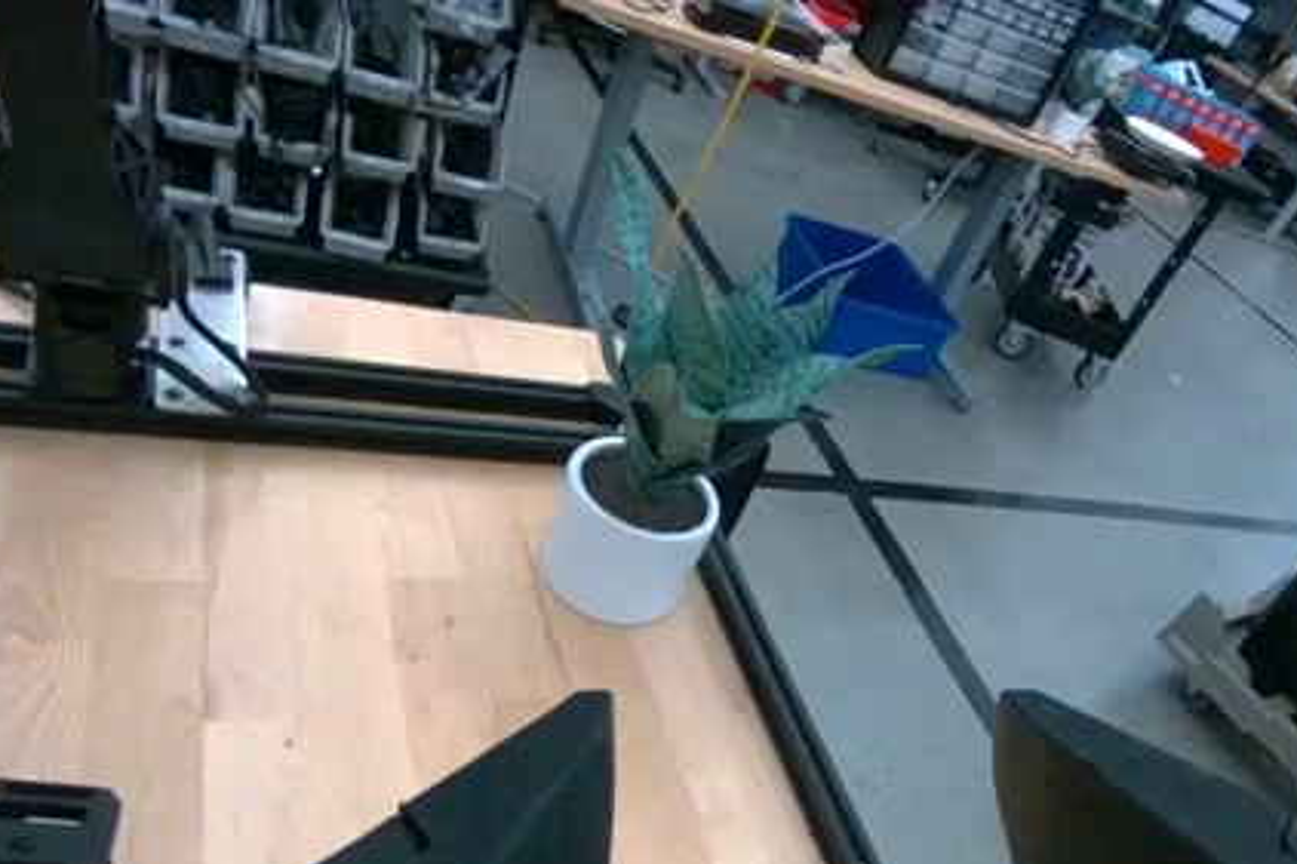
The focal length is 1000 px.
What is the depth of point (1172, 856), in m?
0.071
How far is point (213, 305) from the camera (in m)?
0.647
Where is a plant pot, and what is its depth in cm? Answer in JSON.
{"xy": [616, 567], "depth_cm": 57.9}
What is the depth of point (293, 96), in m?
1.962
